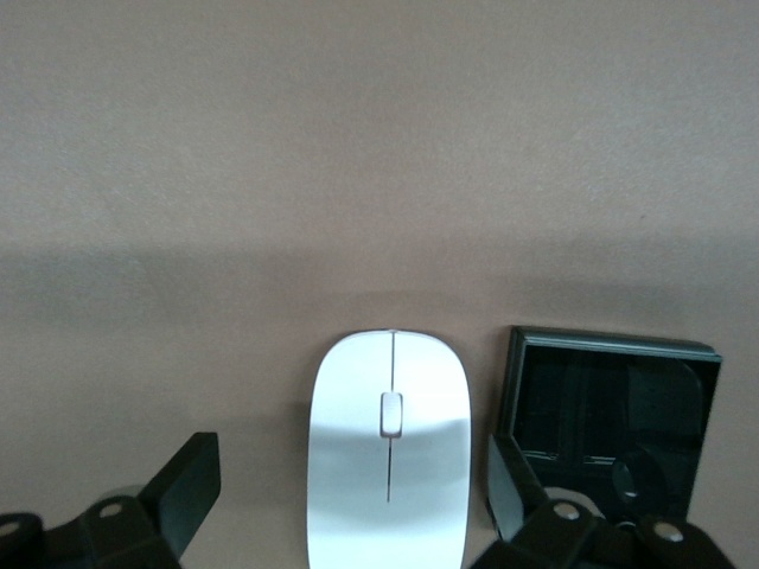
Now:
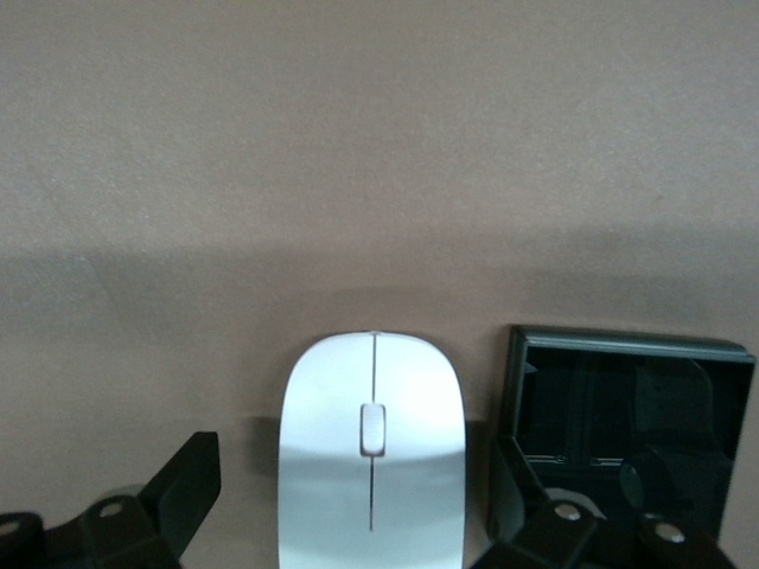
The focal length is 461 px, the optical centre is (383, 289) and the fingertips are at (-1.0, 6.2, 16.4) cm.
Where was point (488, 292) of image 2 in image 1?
[492, 296]
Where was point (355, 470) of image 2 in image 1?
[375, 448]
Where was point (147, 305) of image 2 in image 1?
[192, 303]
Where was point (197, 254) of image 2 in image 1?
[237, 259]
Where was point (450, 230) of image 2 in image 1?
[460, 242]
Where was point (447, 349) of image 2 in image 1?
[455, 346]
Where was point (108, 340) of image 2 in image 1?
[156, 334]
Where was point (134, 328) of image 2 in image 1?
[179, 324]
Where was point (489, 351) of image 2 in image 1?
[491, 348]
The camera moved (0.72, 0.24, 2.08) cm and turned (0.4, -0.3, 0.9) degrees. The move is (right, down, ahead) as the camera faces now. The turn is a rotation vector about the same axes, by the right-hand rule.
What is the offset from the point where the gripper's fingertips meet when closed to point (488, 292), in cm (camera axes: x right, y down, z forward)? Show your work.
Same point in image 1: (492, 296)
Lens distortion: small
With the camera's turn undone = (492, 296) rotated by (-0.4, 0.3, -0.9) degrees = (495, 297)
Disparity in x = 495 - 488 = 7 px, too small to triangulate
Estimated depth ≈ 14.8 cm
Right of the camera = (x - centre x) × depth / focal length = (488 - 383) × 14.8 / 461 = 3.4 cm
Down from the camera = (y - centre y) × depth / focal length = (292 - 289) × 14.8 / 461 = 0.1 cm
From the fingertips = (right, down, depth) - fingertips = (3.4, 0.1, 14.8) - (-1.0, 6.2, 16.4) = (4.4, -6.1, -1.6) cm
If I closed now, would that point be between the fingertips? no
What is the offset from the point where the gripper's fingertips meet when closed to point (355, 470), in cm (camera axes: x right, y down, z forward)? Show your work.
Same point in image 1: (375, 448)
Lens distortion: small
With the camera's turn undone = (375, 448) rotated by (-0.4, 0.3, -0.9) degrees = (380, 452)
Disparity in x = 380 - 355 = 25 px
Pixels from centre = 380 - 383 = -3 px
Depth = (focal length × move right - pixels from centre × move ahead) / disparity = (461 × 0.72 - (-3) × 2.08) / 25 = (331.92 - (-6.24)) / 25 = 338.16 / 25 = 13.5 cm
Right of the camera = (x - centre x) × depth / focal length = (355 - 383) × 13.5 / 461 = -0.8 cm
Down from the camera = (y - centre y) × depth / focal length = (470 - 289) × 13.5 / 461 = 5.3 cm
From the fingertips = (right, down, depth) - fingertips = (-0.8, 5.3, 13.5) - (-1.0, 6.2, 16.4) = (0.2, -0.9, -2.9) cm
If I closed now, would that point be between the fingertips? maybe
